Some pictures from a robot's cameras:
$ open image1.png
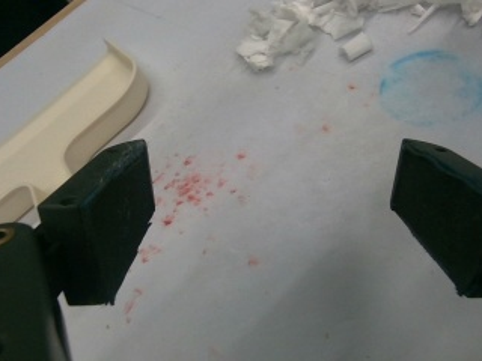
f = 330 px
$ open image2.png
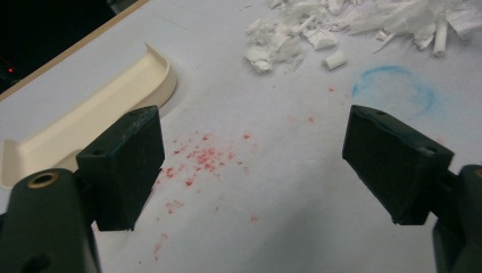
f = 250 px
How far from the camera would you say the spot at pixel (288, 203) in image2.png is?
13.7 cm
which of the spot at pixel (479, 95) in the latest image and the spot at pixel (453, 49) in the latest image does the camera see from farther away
The spot at pixel (453, 49) in the latest image
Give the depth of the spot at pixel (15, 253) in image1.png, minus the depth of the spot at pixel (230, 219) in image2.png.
-7.7 cm
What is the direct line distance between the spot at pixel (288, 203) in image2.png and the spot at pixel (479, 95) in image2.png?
12.4 cm
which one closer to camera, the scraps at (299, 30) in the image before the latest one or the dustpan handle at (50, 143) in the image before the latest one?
The scraps
